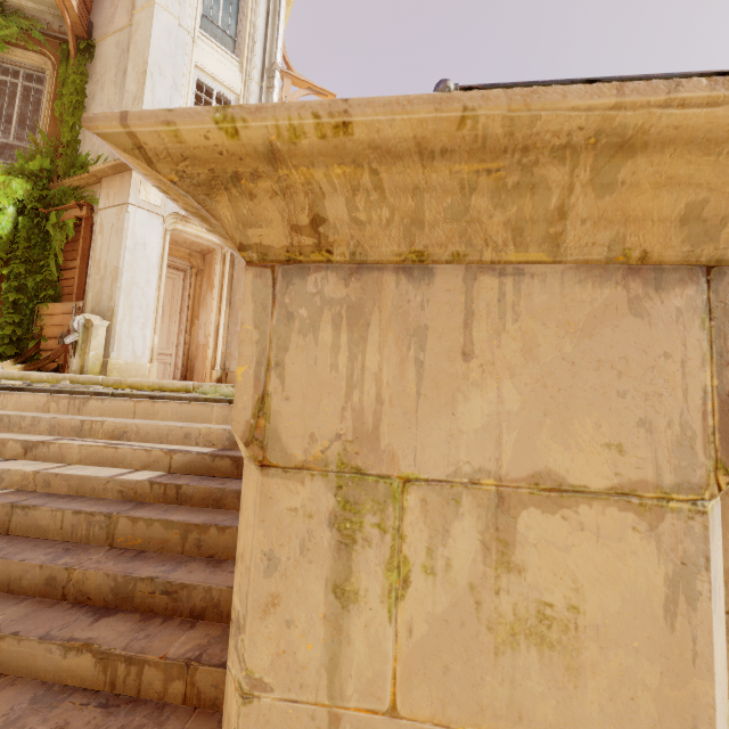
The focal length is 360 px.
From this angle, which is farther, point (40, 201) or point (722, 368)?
point (40, 201)

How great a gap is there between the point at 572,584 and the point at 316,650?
593mm

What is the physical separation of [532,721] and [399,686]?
0.28 m

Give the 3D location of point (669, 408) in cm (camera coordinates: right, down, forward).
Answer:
(67, 10, 80)

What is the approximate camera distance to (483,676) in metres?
0.79

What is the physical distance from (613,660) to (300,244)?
116 cm

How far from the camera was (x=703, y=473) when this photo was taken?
78 cm

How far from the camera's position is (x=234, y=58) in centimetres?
986

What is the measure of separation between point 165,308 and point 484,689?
11849 mm

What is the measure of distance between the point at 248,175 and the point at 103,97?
38.1 feet

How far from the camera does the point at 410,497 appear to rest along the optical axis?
0.85m

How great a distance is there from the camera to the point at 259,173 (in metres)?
0.82

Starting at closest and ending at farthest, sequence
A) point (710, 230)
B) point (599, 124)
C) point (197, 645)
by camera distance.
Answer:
point (599, 124), point (710, 230), point (197, 645)

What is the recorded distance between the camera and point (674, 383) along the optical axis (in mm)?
804

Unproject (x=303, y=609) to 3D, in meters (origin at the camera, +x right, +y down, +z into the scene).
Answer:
(-0.14, 0.58, 0.85)

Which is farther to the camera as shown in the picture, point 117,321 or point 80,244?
point 80,244

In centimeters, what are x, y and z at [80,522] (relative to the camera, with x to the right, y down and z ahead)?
(-188, 104, 241)

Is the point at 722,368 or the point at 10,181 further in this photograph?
the point at 10,181

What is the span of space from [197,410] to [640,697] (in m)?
3.65

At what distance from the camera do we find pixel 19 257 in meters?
8.37

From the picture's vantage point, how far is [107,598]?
2.02 m

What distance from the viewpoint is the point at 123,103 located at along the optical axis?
8.14 metres

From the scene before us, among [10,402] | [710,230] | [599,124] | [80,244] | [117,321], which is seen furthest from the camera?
[80,244]
